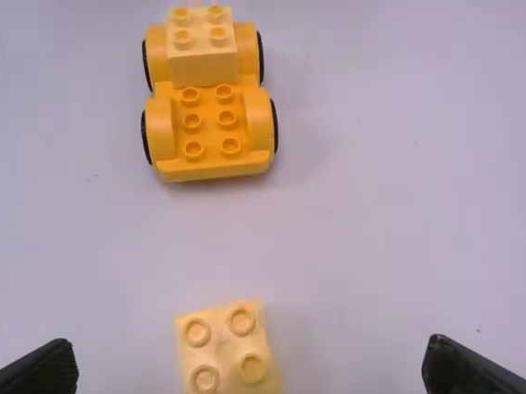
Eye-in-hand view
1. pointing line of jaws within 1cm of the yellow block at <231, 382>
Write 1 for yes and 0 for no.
0
